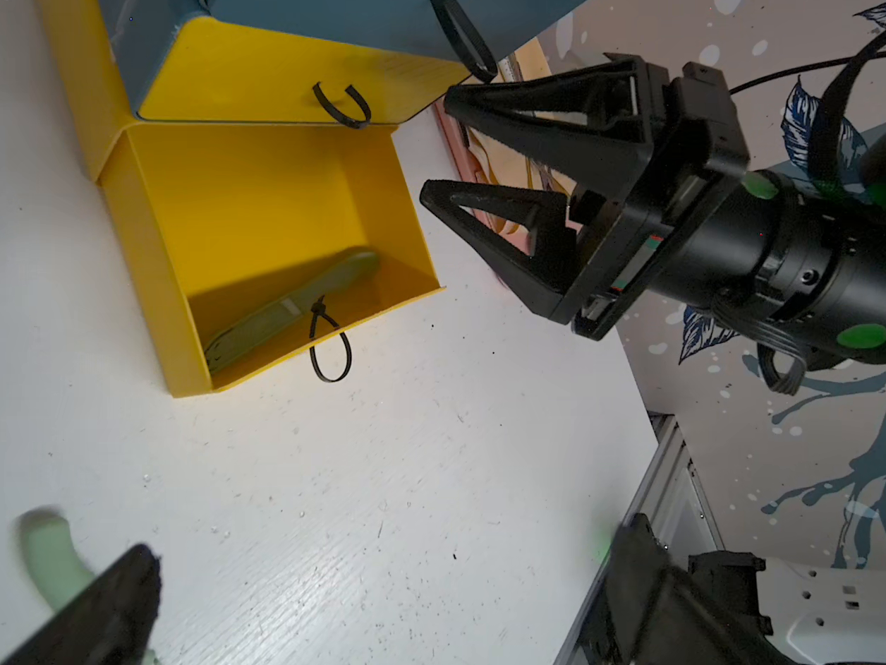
1. If a spotlight crossed the photo starting at the right edge, would it light the yellow drawer at 154,273 after or before lighting the centre?
after
2. For a narrow frame that holds only half the photo, right or left, which half should go in so the green knife at 293,310 is included?
left
3. If someone accidentally deleted half the image and the green knife at 293,310 vanished, which half went, right or left?
left
